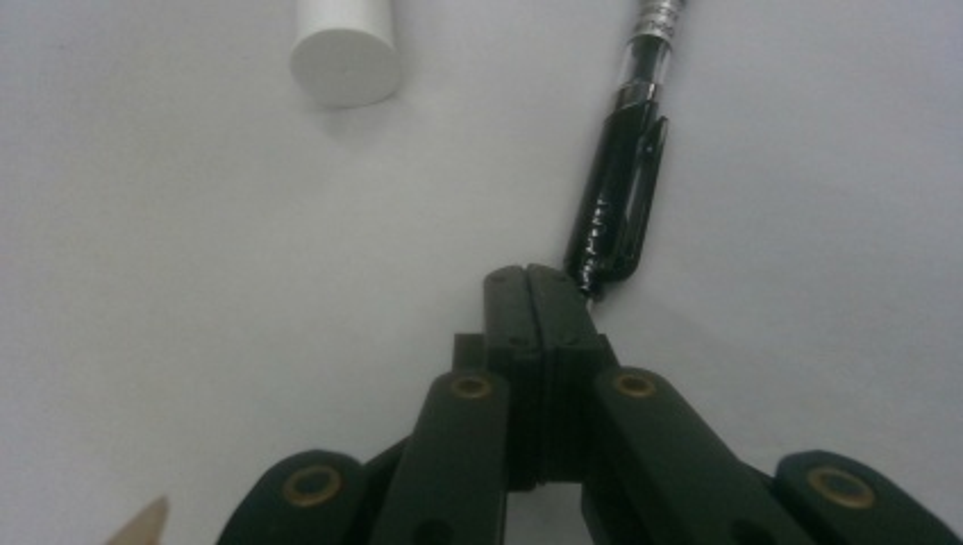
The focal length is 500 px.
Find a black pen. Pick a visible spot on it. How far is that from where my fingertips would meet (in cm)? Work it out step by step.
Where the fingertips would meet: at (519, 301), depth ≈ 11.2 cm
Black pen: at (607, 239), depth ≈ 10.4 cm
Ahead = object depth - fingertip depth = 10.4 - 11.2 = -0.8 cm
Right of the fingertips ≈ 1.8 cm
Down from the fingertips ≈ -1.3 cm
Total distance = sqrt(ahead^2 + right^2 + down^2) = sqrt((-0.8)^2 + 1.8^2 + (-1.3)^2) = 2.4 cm
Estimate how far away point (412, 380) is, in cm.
11.3
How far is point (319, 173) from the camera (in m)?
0.132
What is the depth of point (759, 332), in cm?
10.6
